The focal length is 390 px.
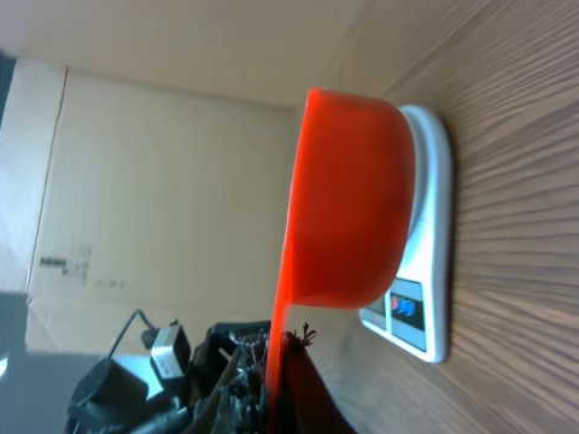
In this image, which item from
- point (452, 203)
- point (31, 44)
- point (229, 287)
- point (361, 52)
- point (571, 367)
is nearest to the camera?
point (571, 367)

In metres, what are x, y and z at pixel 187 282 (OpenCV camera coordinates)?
(-0.284, 0.183, 1.085)

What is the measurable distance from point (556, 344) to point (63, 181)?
1069 millimetres

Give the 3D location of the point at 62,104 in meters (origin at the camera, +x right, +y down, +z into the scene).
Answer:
(-0.573, -0.284, 0.967)

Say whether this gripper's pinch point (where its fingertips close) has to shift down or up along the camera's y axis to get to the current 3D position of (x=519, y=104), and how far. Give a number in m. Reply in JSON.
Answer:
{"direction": "up", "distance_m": 0.108}

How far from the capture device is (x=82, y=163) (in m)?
0.992

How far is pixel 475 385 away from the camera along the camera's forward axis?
0.269 metres

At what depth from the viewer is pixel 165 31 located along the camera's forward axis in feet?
2.358

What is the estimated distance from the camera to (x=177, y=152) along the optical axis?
41.31 inches

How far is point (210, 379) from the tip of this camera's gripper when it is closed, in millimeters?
386

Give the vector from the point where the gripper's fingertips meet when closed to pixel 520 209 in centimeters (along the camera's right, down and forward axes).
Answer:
(14.6, -3.9, 15.1)

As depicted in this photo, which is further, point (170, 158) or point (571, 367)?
point (170, 158)

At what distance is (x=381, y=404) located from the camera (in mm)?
405

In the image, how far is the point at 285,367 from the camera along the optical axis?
0.249 ft

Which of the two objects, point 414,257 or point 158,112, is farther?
point 158,112

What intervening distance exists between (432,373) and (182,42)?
0.717 m

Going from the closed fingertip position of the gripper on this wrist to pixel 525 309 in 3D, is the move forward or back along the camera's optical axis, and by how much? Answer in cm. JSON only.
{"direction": "forward", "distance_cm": 13.9}

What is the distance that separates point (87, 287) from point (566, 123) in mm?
1084

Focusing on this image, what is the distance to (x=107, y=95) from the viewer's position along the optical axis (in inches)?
39.05

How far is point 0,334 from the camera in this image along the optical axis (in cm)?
249.4

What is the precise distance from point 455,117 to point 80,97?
0.959m

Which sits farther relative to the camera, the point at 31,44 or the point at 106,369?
the point at 31,44

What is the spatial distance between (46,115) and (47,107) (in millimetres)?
18

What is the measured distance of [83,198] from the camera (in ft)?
3.281

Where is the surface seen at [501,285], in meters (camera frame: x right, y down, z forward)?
(0.137, 0.044, 0.256)

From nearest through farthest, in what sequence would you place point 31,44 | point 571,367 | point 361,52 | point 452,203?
point 571,367, point 452,203, point 361,52, point 31,44

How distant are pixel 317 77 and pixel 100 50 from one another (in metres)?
0.472
